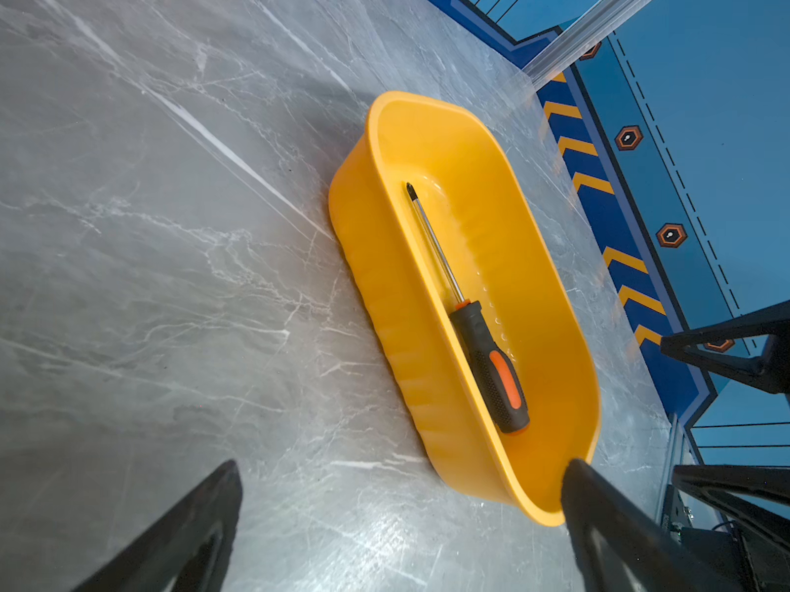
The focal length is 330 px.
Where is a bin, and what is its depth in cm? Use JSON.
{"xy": [393, 307], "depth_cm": 18.9}
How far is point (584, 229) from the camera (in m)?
0.626
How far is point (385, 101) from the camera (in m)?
0.181
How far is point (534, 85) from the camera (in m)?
0.752
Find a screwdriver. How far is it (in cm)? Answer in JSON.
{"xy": [487, 359], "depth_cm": 24.7}
